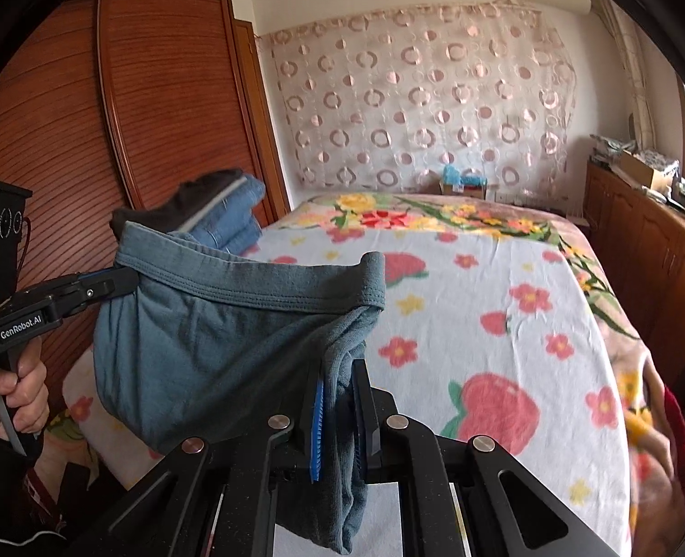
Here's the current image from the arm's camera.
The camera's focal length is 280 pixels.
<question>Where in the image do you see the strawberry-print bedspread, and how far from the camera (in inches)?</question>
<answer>(x=498, y=328), 10.0 inches</answer>
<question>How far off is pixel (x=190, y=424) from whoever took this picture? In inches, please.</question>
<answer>5.6 inches</answer>
